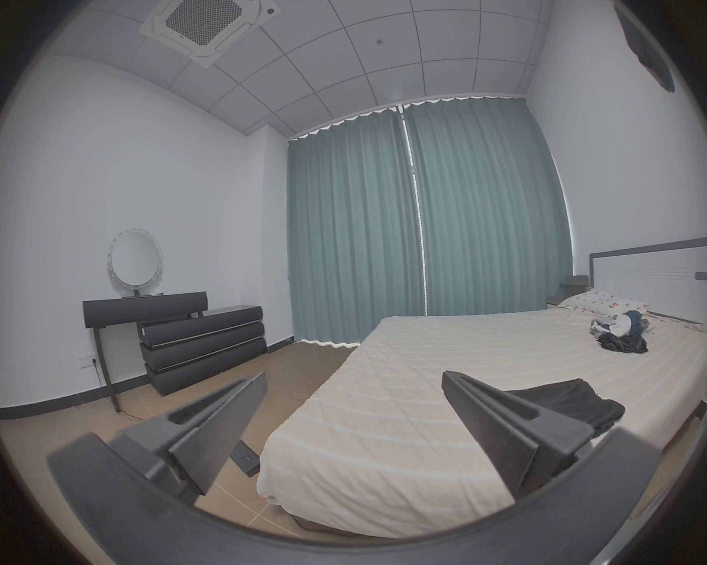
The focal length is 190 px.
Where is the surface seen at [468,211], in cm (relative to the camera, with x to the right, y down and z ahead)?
(116.3, -71.5, 167.7)

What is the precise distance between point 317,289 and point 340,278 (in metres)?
0.338

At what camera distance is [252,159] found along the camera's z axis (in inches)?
80.35

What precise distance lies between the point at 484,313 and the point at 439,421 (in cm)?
170.9

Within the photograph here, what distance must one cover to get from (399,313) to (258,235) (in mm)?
1783

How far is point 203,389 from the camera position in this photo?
113.1cm

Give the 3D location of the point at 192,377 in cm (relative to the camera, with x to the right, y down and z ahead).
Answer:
(-130.1, 77.2, 116.9)

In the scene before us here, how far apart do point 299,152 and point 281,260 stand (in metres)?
1.576

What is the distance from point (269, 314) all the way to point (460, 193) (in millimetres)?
2455

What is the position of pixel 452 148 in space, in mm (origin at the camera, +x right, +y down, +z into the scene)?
(1081, -1463, 1666)

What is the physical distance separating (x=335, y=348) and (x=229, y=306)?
133.2cm

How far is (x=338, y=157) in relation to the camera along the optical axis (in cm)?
212.9

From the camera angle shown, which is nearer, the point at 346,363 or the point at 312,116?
the point at 346,363

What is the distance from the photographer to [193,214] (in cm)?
153.8

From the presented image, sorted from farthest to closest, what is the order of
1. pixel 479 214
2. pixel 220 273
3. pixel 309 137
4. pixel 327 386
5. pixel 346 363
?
pixel 309 137
pixel 220 273
pixel 479 214
pixel 346 363
pixel 327 386

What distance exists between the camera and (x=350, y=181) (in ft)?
6.845

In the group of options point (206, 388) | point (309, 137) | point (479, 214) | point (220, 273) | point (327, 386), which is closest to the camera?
point (327, 386)

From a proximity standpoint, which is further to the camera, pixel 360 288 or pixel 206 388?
pixel 360 288

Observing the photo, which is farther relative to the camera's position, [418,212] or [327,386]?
[418,212]

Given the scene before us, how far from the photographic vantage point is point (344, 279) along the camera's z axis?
7.045ft

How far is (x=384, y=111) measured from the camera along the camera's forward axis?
1884mm

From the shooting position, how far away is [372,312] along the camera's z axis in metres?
2.076

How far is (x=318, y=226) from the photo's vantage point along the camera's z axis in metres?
2.248
